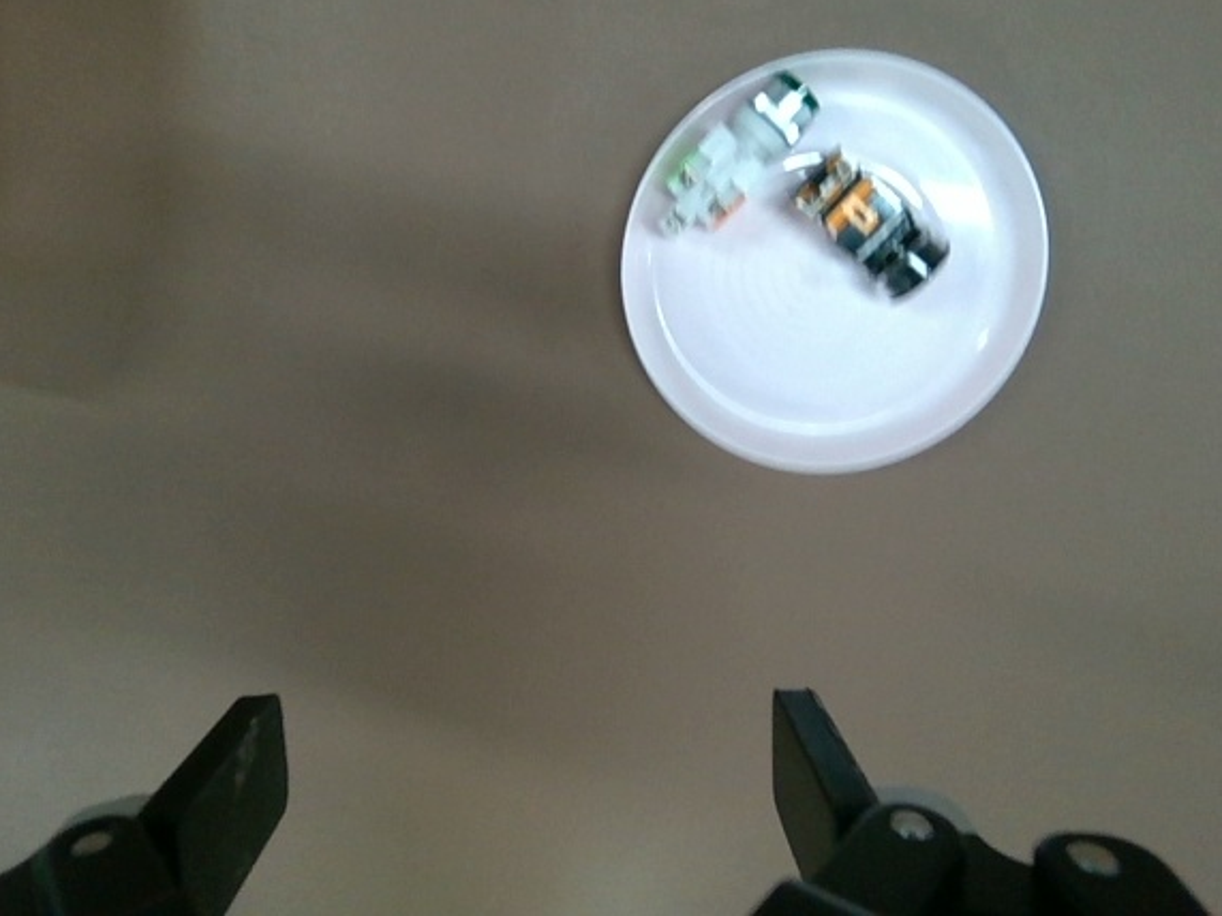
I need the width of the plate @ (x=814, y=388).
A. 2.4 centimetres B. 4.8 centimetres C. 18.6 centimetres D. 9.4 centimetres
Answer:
C
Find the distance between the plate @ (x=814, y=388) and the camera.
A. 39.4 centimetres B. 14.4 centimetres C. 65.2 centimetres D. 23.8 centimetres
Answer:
A
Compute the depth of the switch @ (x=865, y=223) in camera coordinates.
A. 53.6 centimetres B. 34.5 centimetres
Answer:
B
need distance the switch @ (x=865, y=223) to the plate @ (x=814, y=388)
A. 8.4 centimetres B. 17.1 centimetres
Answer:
A
